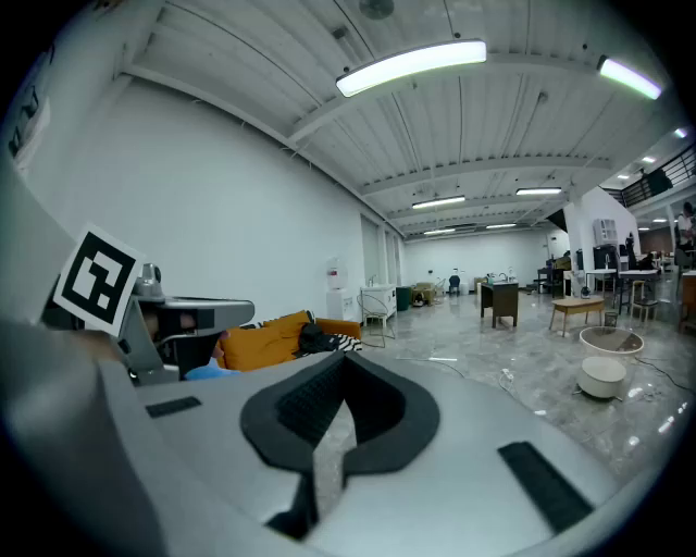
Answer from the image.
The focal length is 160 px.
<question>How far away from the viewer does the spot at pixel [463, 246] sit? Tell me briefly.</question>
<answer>Approximately 4.96 meters.</answer>
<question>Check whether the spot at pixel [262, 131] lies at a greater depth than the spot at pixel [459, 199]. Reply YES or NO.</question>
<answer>NO</answer>
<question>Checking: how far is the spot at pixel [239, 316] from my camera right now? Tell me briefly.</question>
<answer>Close to 0.14 meters.</answer>
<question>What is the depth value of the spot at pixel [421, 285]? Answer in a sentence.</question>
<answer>The spot at pixel [421, 285] sits about 5.31 meters away.</answer>
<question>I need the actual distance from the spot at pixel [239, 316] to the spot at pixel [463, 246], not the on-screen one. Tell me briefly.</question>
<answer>About 6.42 meters apart.</answer>
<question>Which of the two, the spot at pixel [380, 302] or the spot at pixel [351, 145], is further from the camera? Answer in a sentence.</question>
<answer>It's the spot at pixel [380, 302].</answer>
